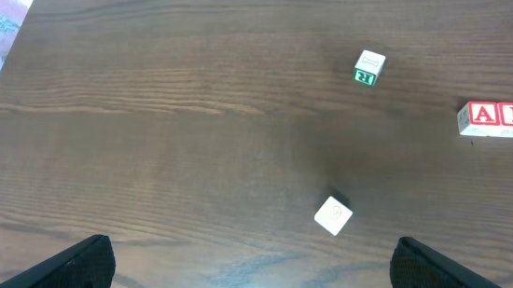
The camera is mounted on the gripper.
Operator: Report the depth value at the cube at (370, 63). (Unit: inches) A rough figure will do. Format: JSON
Robot: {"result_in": 15}
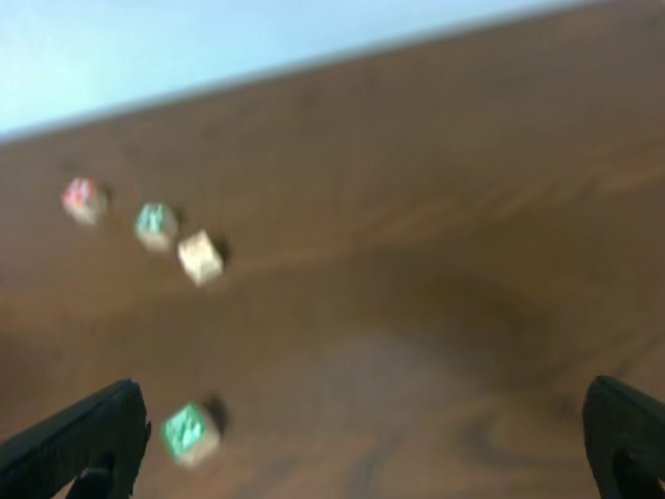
Operator: Report the depth value at the gift-picture cube at (157, 221). (Unit: inches) A rough figure will do. Format: JSON
Robot: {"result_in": 19}
